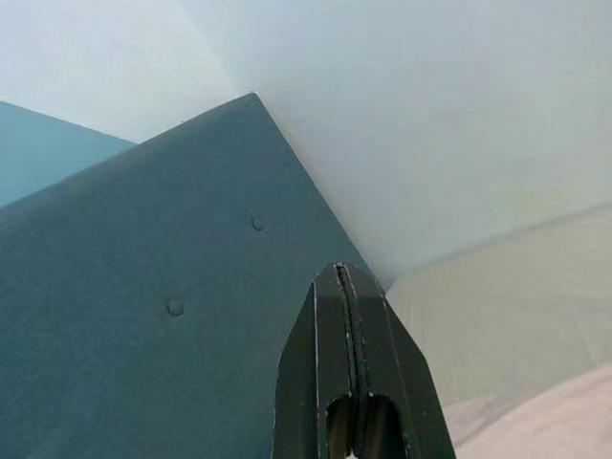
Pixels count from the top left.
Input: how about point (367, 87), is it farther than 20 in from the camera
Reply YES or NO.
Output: YES.
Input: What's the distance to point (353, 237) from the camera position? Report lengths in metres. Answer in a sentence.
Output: From where the picture was taken, point (353, 237) is about 0.870 m away.
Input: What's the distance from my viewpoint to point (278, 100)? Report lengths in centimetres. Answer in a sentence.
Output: The estimated depth of point (278, 100) from the camera is 80.7 cm.
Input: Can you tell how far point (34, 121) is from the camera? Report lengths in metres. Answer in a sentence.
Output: The depth of point (34, 121) is 0.543 m.
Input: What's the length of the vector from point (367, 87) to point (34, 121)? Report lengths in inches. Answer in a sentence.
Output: Going straight from point (367, 87) to point (34, 121) covers 21.9 in.
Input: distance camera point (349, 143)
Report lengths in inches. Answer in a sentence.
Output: Point (349, 143) sits 31.3 in from the camera.
